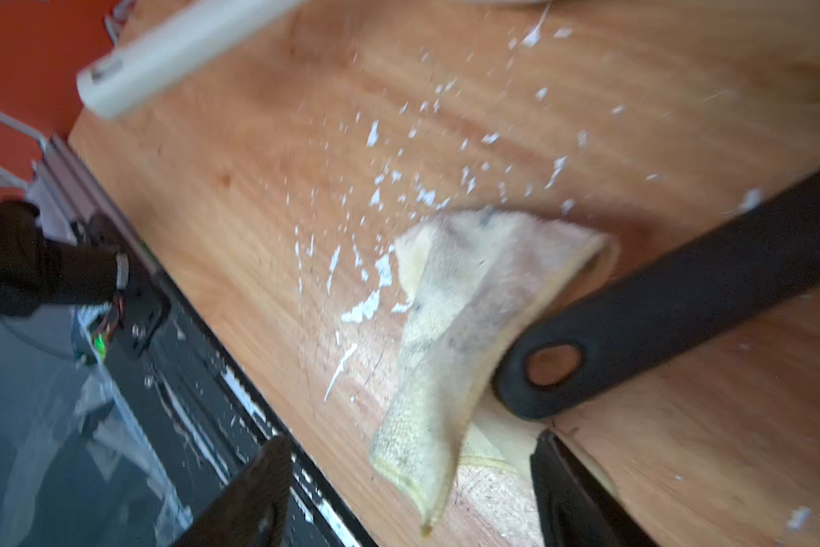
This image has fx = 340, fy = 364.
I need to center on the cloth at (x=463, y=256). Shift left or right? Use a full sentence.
To center on the cloth at (x=463, y=256), the arm must translate right.
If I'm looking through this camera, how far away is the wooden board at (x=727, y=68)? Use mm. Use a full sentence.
In this image, the depth of the wooden board at (x=727, y=68) is roughly 205 millimeters.
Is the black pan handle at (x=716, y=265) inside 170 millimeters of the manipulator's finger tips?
Yes.
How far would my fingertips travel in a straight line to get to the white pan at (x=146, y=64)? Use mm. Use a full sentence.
The Euclidean distance from the gripper fingertips to the white pan at (x=146, y=64) is 294 millimeters.
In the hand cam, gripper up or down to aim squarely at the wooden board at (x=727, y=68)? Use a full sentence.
Aiming the end effector at the wooden board at (x=727, y=68) requires, in the camera image, a move up.
